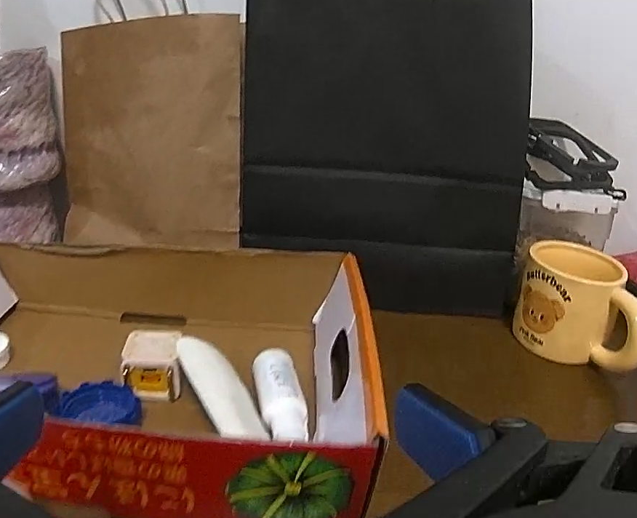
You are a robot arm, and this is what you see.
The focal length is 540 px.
The distance from the camera to point 103,471 is 0.233m.
Of point 49,487 and point 75,73, the more distant from the viewpoint is point 75,73.
The distance between the lens and point 158,90 is 0.501m.
A straight line from point 103,471 to point 49,487 would be 0.041m long.
The camera sees point 336,193 at a depth of 0.480m.
